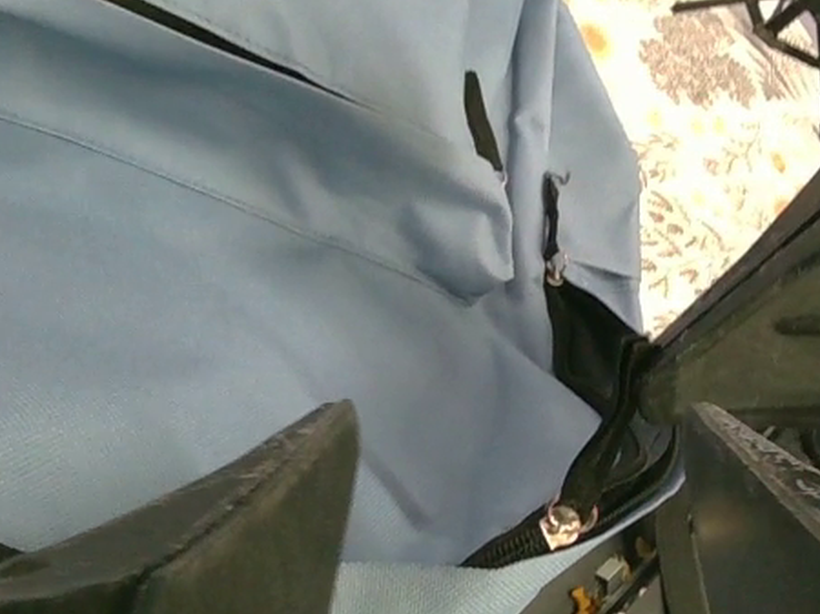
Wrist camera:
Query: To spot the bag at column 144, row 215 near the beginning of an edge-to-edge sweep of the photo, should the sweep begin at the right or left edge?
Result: left
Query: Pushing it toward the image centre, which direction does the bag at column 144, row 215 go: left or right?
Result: right
